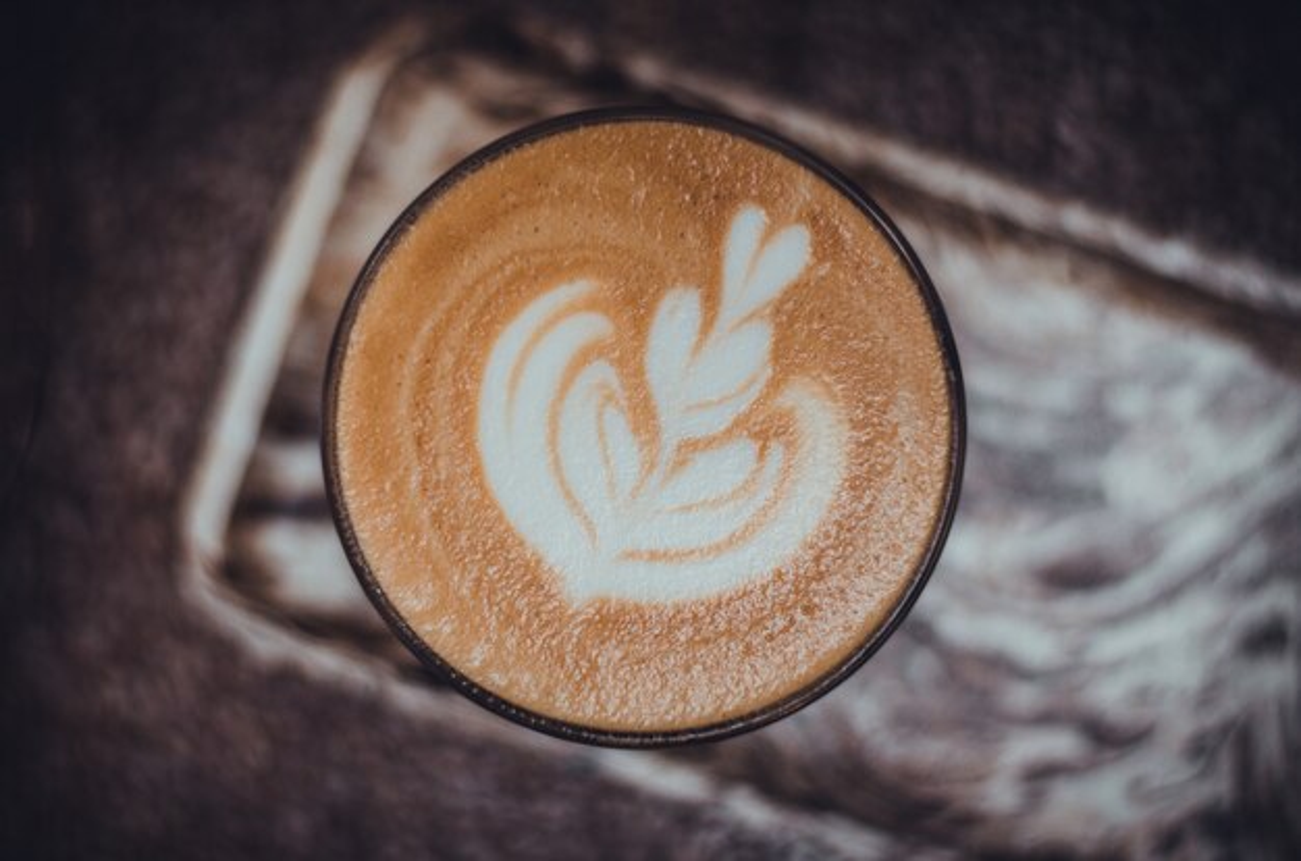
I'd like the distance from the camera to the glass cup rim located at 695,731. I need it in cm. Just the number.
16.2
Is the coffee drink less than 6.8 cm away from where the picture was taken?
No
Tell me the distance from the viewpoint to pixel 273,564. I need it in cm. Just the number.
20.2
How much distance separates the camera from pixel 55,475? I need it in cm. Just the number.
20.8
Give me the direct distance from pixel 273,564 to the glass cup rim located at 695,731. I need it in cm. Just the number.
8.1
